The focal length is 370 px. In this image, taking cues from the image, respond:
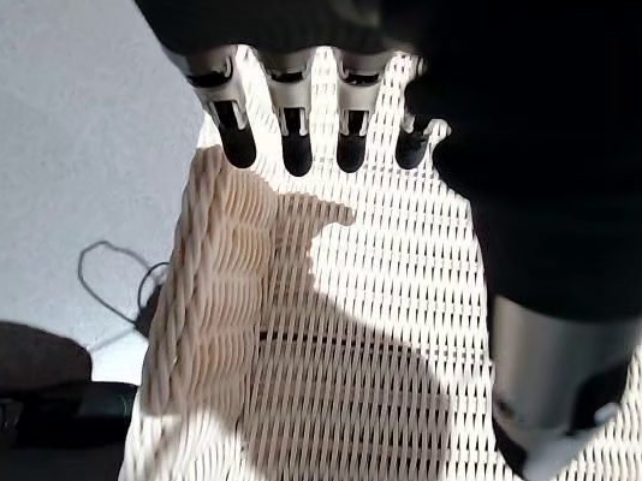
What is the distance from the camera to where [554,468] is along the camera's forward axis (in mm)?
84

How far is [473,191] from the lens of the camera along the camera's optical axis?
62 mm

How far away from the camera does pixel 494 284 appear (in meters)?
0.07

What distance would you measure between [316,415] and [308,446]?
17mm

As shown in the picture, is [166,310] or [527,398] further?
[166,310]

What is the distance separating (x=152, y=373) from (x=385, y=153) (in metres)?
0.19

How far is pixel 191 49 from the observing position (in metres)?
0.08

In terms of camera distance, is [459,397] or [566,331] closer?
[566,331]

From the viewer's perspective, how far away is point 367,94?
0.461 ft

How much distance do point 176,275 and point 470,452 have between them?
0.624 ft

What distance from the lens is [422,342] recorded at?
0.727 ft

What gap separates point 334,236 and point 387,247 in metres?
0.03

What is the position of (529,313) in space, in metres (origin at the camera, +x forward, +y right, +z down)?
(0.065, 0.035, 0.012)

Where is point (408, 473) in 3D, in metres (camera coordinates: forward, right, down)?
(0.202, 0.048, 0.129)

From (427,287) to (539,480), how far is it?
0.471ft

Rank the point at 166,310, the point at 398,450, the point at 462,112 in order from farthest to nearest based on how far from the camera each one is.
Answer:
the point at 398,450 > the point at 166,310 > the point at 462,112

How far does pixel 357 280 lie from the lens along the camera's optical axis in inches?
8.87

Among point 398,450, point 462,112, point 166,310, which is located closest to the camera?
point 462,112

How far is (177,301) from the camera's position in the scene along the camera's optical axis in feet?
0.42

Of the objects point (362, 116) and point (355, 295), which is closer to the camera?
point (362, 116)

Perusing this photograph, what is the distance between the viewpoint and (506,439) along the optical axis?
8.5cm

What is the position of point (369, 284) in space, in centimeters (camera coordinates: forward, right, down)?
(22.6, 2.9, 2.7)

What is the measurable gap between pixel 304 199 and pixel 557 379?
7.03 inches
